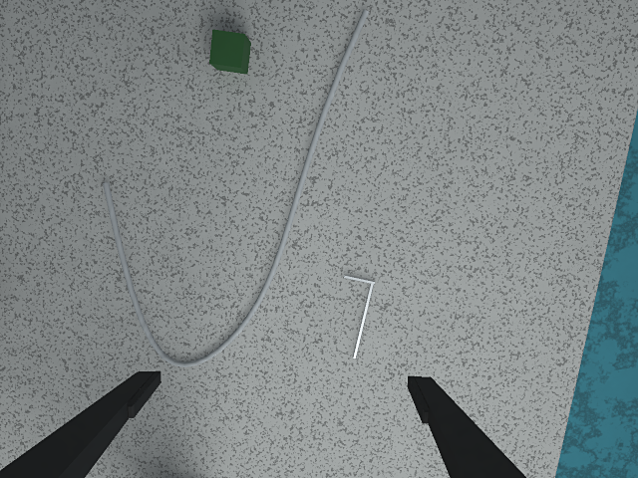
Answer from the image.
Input: Fingertips: closer than 700 millimetres to the hex key near (365,309)?
a: No
b: Yes
Output: b
Input: how much do i slide the jaws over and up or down so they're lined up on pixel (438,136)
a: left by 118 millimetres, down by 98 millimetres
b: left by 118 millimetres, up by 98 millimetres
c: right by 118 millimetres, up by 98 millimetres
d: right by 118 millimetres, down by 98 millimetres
Output: c
Input: would 500 millimetres of forward travel leave the gripper short of the block near (229,52)
a: Yes
b: No
Output: b
Input: How far must the arm move sideways so the gripper is aligned with the block near (229,52)?
a: left by 65 millimetres
b: right by 65 millimetres
Output: a
Input: Sideways adjustment for pixel (67,222)?
a: left by 233 millimetres
b: right by 233 millimetres
Output: a
Input: Along the gripper's forward direction, how far do the fingertips have left to pixel (67,222)?
a: 444 millimetres
b: 299 millimetres
Output: b
Input: Does the TCP fall short of pixel (570,170) after 350 millimetres along its heading?
a: Yes
b: No
Output: b
Input: End effector frame, image vertical: up or down toward the block near (229,52)?
a: up
b: down
Output: a
